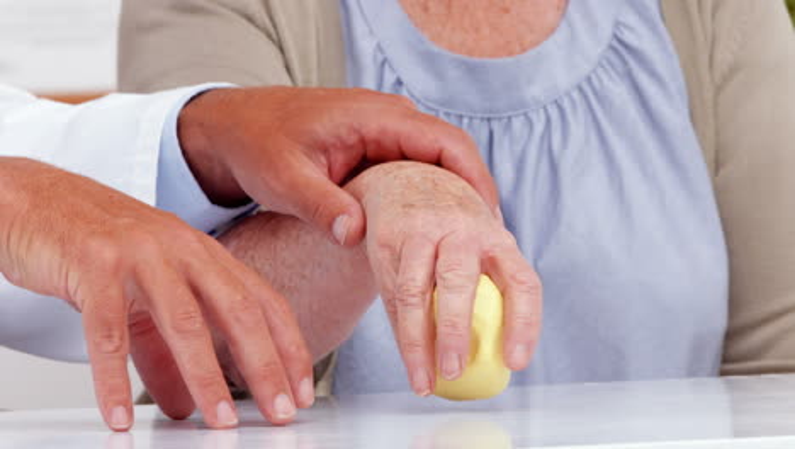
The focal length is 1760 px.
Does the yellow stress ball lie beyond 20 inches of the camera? Yes
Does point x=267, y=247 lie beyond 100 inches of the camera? No
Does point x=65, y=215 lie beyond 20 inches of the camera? Yes
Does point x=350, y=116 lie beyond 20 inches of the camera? Yes
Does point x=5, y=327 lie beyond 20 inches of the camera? Yes
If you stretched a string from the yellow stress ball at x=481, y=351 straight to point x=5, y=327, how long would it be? ~16.0 inches
